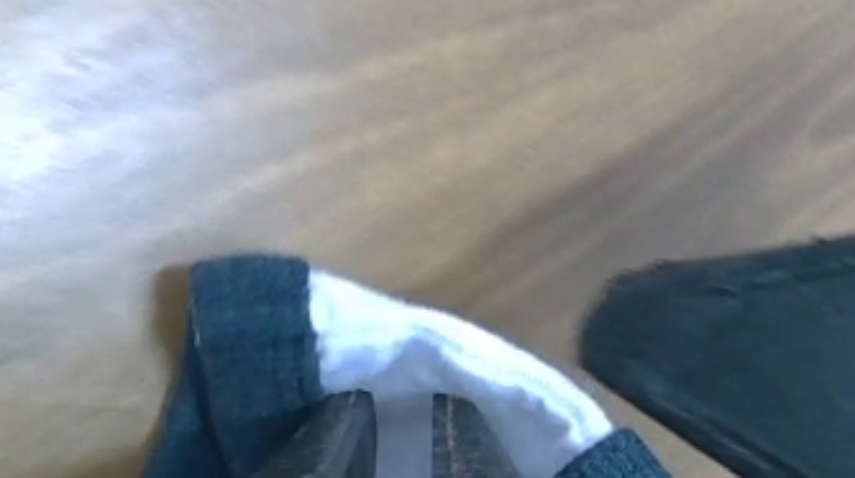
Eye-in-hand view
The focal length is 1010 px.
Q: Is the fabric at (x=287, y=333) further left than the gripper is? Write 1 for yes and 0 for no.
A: 1
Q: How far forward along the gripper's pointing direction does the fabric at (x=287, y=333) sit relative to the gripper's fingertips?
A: 0.6 cm.
